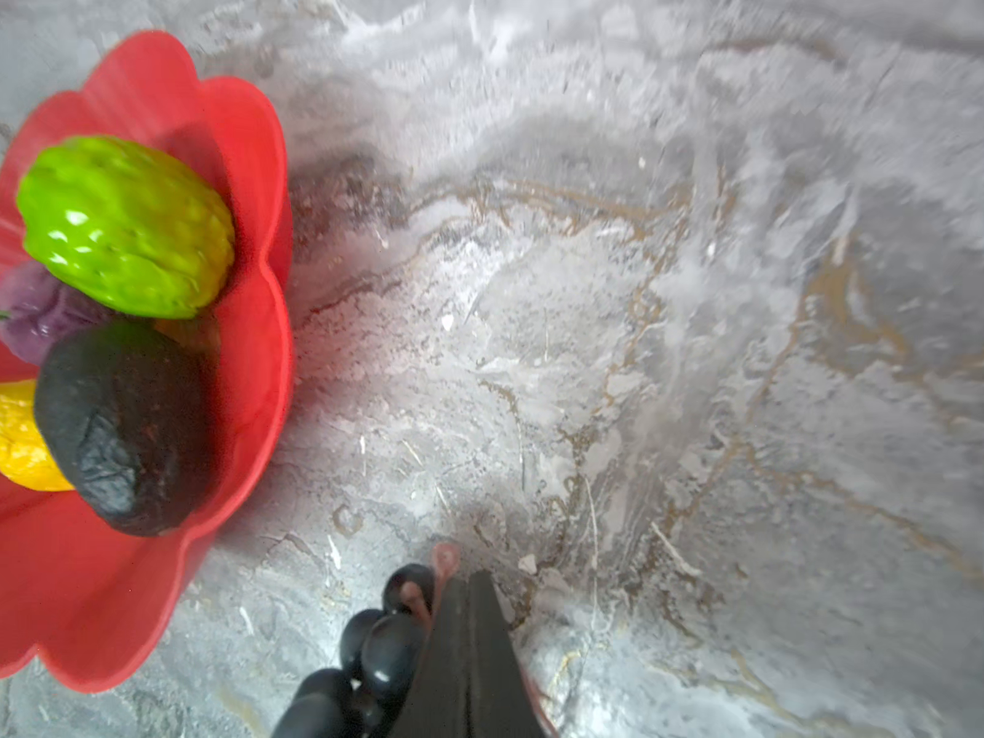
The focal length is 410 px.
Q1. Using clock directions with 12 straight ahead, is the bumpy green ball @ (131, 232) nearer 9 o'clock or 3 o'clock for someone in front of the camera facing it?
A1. 3 o'clock.

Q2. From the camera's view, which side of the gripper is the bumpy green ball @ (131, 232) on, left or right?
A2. Left.

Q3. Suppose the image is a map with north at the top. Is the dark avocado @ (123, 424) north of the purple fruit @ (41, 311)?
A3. No.

